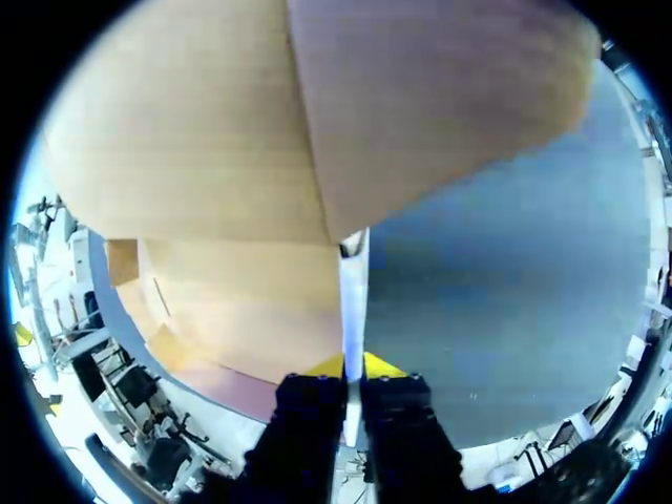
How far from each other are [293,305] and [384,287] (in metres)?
0.06

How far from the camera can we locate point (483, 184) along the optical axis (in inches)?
4.98

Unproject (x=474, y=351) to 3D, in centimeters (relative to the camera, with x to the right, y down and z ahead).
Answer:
(9.8, 6.5, 14.8)

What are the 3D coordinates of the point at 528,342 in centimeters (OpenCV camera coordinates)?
(15.5, 6.4, 13.8)

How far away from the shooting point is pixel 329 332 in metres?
0.12

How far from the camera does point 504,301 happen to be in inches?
5.41

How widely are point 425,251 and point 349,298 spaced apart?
0.285 feet

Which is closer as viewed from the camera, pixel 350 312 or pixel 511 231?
pixel 350 312

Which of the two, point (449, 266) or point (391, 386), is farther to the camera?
point (449, 266)

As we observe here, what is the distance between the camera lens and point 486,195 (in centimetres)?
12.7

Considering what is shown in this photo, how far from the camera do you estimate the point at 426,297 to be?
147 mm

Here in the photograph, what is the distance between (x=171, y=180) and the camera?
93 millimetres

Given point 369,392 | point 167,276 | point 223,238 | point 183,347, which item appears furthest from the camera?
point 183,347

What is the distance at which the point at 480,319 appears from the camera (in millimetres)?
143

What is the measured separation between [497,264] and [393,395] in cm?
12.3

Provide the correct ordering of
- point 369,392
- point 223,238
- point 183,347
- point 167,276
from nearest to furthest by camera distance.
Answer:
point 369,392, point 223,238, point 167,276, point 183,347

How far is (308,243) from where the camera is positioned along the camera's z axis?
10.1 centimetres

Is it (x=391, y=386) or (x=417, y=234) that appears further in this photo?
(x=417, y=234)

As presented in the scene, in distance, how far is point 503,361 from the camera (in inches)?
5.70

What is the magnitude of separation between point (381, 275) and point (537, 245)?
0.13m

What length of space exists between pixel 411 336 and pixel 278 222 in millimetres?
120

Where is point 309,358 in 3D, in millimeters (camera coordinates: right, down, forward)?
(-27, 58, 134)
